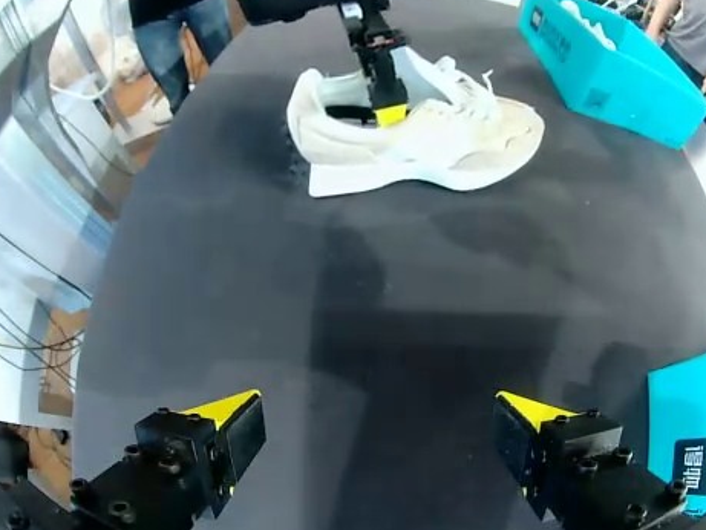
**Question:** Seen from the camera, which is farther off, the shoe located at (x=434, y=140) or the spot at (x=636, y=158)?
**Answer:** The spot at (x=636, y=158)

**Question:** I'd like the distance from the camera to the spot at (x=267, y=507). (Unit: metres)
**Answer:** 0.208 m

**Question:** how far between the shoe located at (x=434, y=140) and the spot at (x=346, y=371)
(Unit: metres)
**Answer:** 0.218 m

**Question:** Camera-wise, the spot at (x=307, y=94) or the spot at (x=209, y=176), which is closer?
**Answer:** The spot at (x=307, y=94)

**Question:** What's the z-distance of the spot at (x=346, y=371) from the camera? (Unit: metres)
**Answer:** 0.257 m

